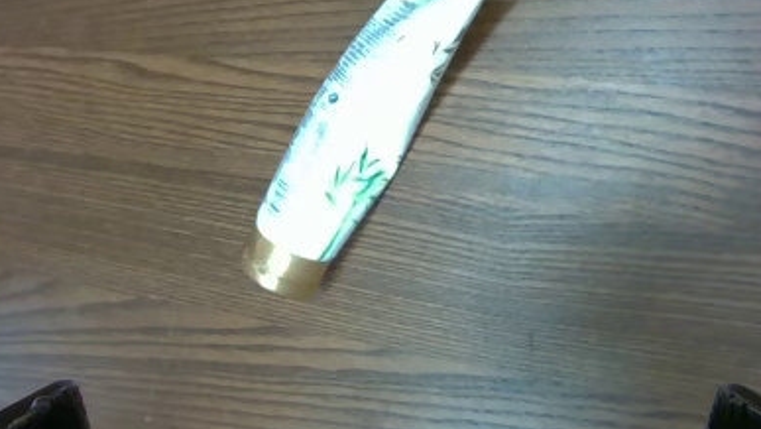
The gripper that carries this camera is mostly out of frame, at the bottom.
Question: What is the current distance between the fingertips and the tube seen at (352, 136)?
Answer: My estimate: 0.250 m.

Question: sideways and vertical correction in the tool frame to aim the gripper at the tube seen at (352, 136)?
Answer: Move the gripper 0.023 m to the left and 0.046 m down.

